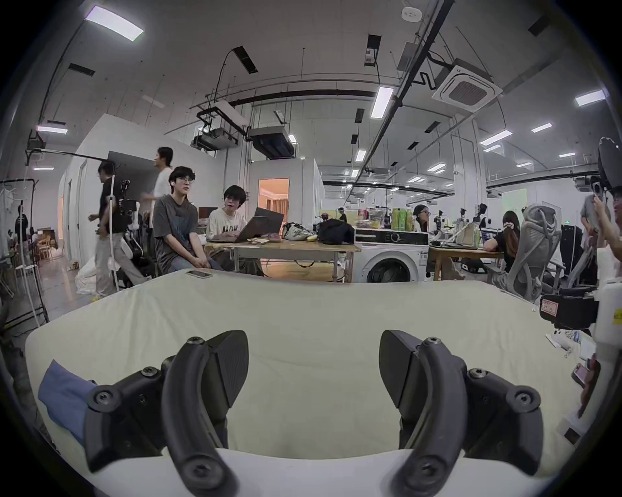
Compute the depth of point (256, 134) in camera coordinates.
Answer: 4418 mm.
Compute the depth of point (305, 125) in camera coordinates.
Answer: 6240 mm.
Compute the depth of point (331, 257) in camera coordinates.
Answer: 1311 mm.
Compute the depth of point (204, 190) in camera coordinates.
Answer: 4798 mm.
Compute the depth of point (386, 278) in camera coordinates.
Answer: 1365 mm.
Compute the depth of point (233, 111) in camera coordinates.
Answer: 3123 mm.
